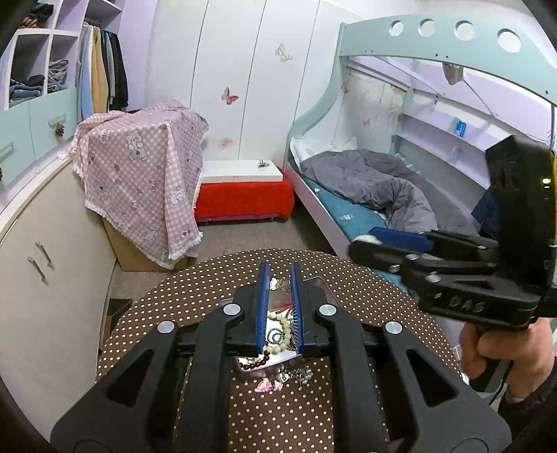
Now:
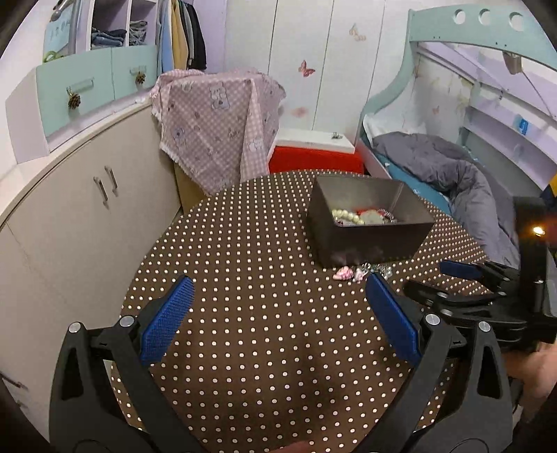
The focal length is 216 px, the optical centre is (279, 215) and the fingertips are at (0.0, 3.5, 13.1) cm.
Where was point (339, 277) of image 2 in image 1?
[260, 390]
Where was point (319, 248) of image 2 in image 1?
[239, 368]
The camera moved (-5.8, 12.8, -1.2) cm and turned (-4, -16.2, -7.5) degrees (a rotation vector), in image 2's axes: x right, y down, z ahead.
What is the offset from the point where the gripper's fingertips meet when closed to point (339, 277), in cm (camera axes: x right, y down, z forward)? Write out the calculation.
Match in image 1: (260, 390)
Lens distortion: too large to triangulate
Estimated depth ≈ 22.4 cm
Right of the camera ≈ 6.6 cm
Down from the camera ≈ 6.8 cm
Offset = (right, down, depth) − fingertips = (6.6, 6.8, 22.4) − (0.0, 3.5, 13.1) = (6.6, 3.3, 9.3) cm
Would the fingertips close on that exact spot? no
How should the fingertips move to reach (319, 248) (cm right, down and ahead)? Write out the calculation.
Match in image 1: (239, 368)
Lens distortion: too large to triangulate
Estimated depth ≈ 24.4 cm
Right of the camera = (x − centre x) × depth / focal length = (319 − 279) × 24.4 / 216 = 4.5 cm
Down from the camera = (y − centre y) × depth / focal length = (248 − 215) × 24.4 / 216 = 3.7 cm
Offset = (right, down, depth) − fingertips = (4.5, 3.7, 24.4) − (0.0, 3.5, 13.1) = (4.5, 0.2, 11.3) cm
Would the fingertips close on that exact spot? no
